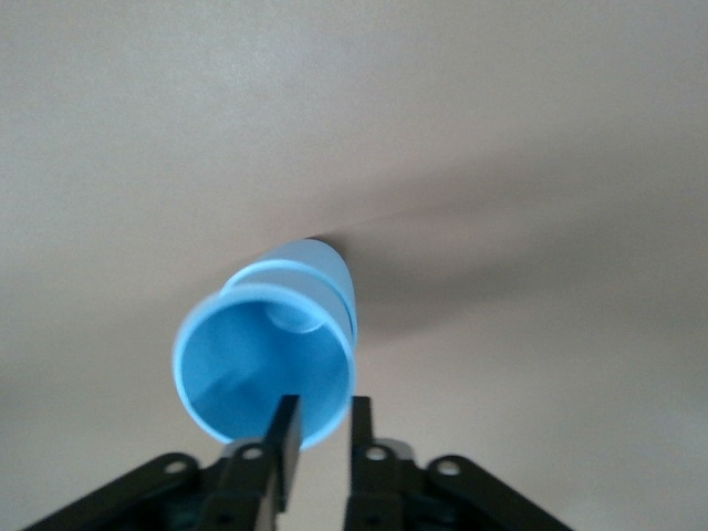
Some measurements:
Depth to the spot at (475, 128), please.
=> 29.1 cm.
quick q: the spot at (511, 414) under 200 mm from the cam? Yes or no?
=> No.
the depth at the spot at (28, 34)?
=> 28.1 cm.
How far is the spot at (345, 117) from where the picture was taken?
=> 29.2 cm.
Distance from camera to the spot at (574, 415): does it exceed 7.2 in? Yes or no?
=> Yes.
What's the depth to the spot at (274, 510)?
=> 11.9 cm.
